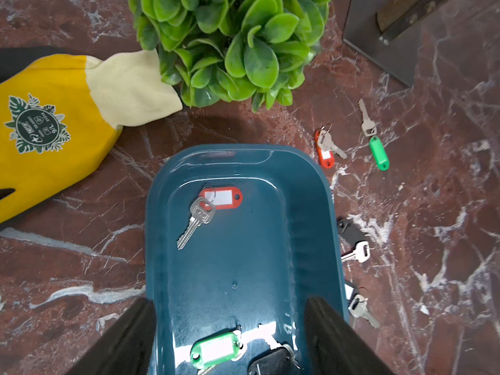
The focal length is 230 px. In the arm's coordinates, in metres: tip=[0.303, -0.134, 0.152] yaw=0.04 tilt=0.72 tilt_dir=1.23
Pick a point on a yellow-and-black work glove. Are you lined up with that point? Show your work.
Yellow-and-black work glove: at (11, 136)
Where the gripper would land, going straight down: (186, 262)
Error right in the image ≈ -0.141 m
Error up in the image ≈ 0.097 m
Image right, in the arm's axes = (cos(yaw), sin(yaw)) = (cos(0.04), sin(0.04)) = (0.999, 0.040)
Image up, in the arm's axes = (-sin(yaw), cos(yaw)) = (-0.040, 0.999)
Move = error right × image right + error up × image up = -0.141 × (0.999, 0.040) + 0.097 × (-0.040, 0.999) = (-0.145, 0.091) m
Target = tip + move = (0.303, -0.134) + (-0.145, 0.091) = (0.158, -0.043) m
Distance to move = √((-0.145)² + 0.091²) = 0.171 m
Lined up (within 0.02 m)? 0.171 ≥ 0.02, so no
